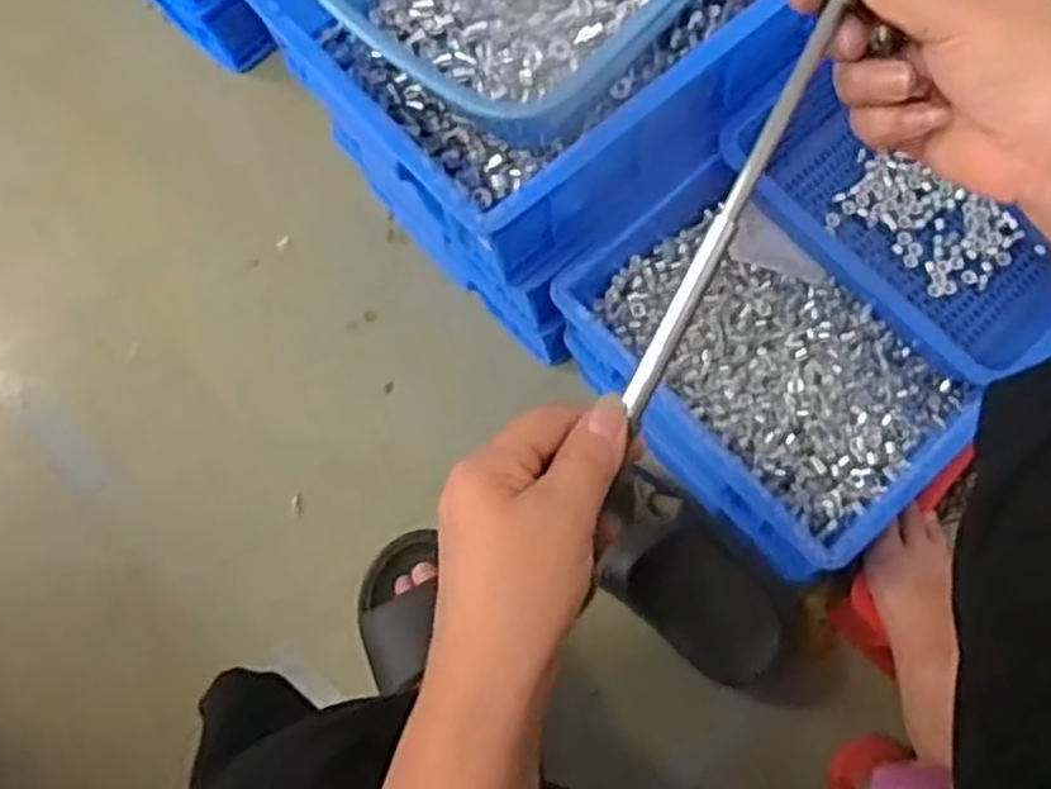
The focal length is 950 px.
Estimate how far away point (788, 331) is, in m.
0.722
